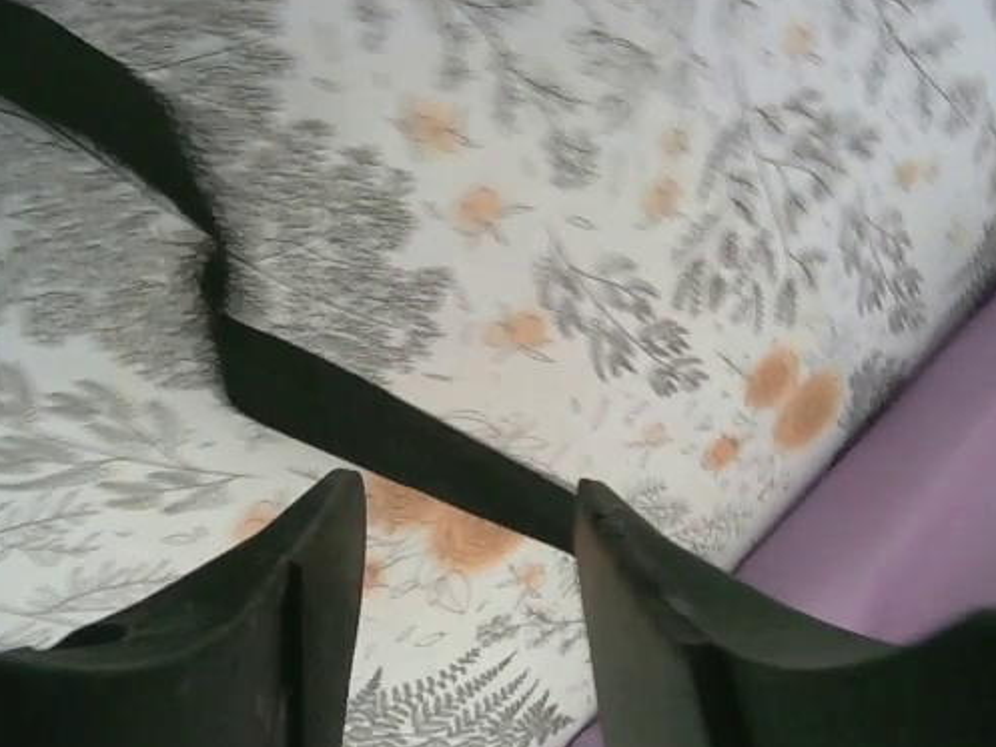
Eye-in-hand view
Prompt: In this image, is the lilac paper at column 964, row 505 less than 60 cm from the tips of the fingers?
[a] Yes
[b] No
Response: a

